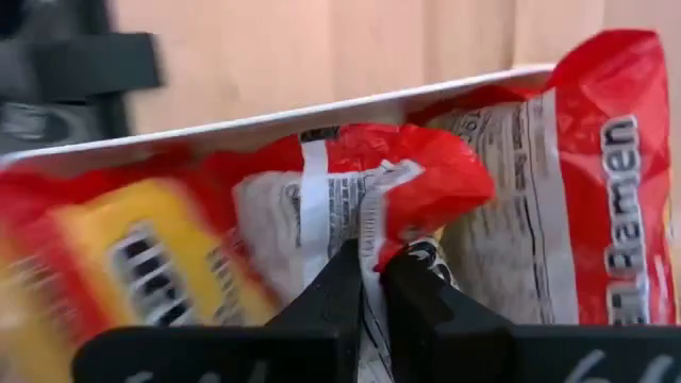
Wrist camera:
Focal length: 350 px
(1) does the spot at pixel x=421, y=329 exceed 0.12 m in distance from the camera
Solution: nope
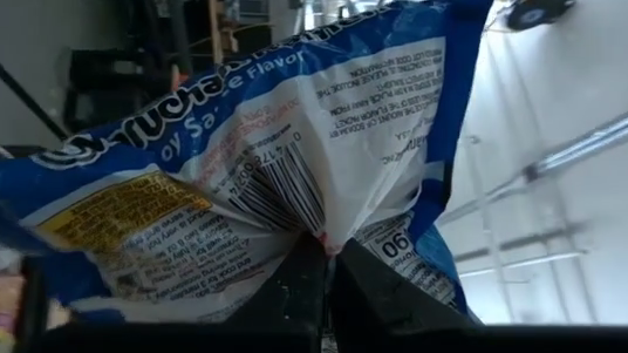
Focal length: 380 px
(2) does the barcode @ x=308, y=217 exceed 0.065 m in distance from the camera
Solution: yep
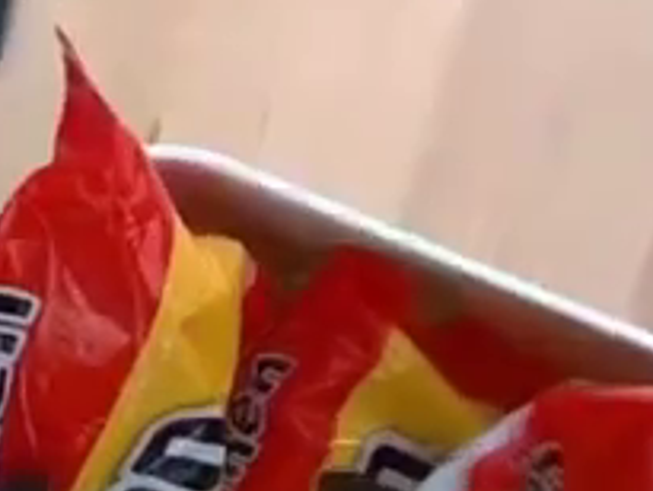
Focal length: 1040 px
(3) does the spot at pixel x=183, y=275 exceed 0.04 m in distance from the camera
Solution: yep
